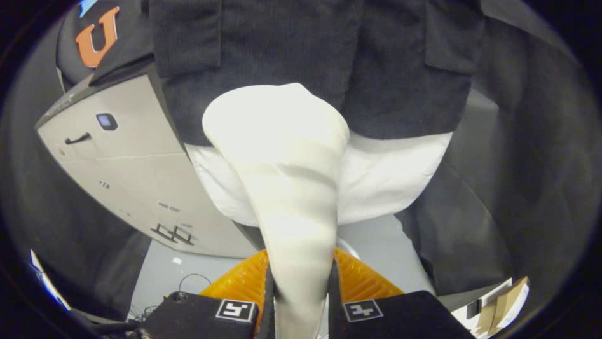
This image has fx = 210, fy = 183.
What distance separates the garment steamer near (280, 190) from the white garment near (388, 177) in millimeters?

168 mm.

Of the two, the grey floor near (376, 244) and the garment steamer near (280, 190), which is closest to the camera?

The garment steamer.

For this image, determine the depth of the white garment near (388, 177). [millimeters]

234 mm.

What's the depth of the dark jacket near (306, 37) in this frame in millimeters?

127 mm.

Please determine whether the point at (212, 55) is closer to the camera than the point at (190, 273). Answer yes or no.

Yes.

Camera distance of the point at (452, 177) in millimeters?

656 mm.

